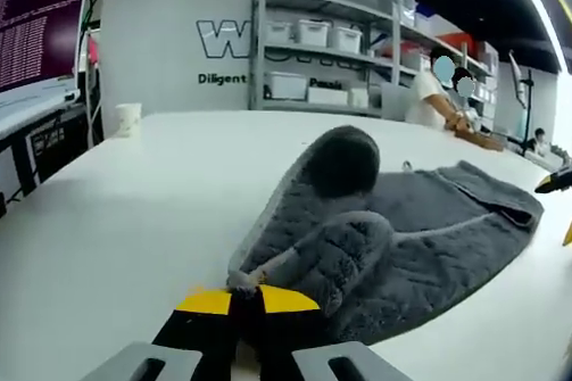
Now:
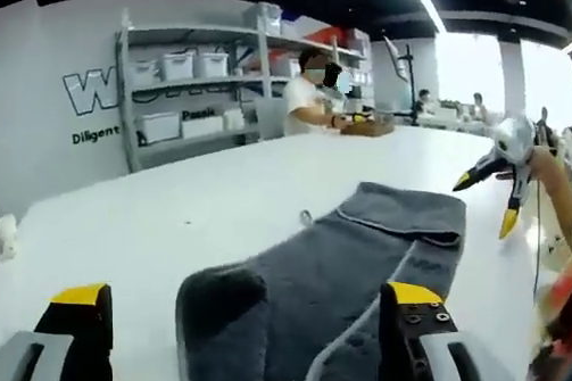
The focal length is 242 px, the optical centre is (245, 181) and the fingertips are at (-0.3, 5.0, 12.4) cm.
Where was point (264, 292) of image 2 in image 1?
[375, 179]
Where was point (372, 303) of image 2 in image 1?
[447, 227]
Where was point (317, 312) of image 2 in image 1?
[401, 218]
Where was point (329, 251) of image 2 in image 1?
[420, 190]
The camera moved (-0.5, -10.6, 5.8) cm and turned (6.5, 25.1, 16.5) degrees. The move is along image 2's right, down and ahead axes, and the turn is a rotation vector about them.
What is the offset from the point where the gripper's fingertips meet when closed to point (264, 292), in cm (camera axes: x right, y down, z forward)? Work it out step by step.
In image 1: (375, 179)
Lens distortion: too large to triangulate
Depth by eye ≈ 23.0 cm
Right of the camera ≈ 2.0 cm
Down from the camera ≈ 11.4 cm
Offset = (right, down, depth) - fingertips = (2.0, 11.4, 23.0) - (-0.3, 5.0, 12.4) = (2.3, 6.4, 10.6) cm
Between the fingers? no
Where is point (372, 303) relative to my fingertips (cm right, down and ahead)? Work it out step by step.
In image 1: (447, 227)
Lens distortion: too large to triangulate
Depth by eye ≈ 21.5 cm
Right of the camera ≈ 14.0 cm
Down from the camera ≈ 13.4 cm
Offset = (right, down, depth) - fingertips = (14.0, 13.4, 21.5) - (-0.3, 5.0, 12.4) = (14.3, 8.4, 9.1) cm
Between the fingers? no
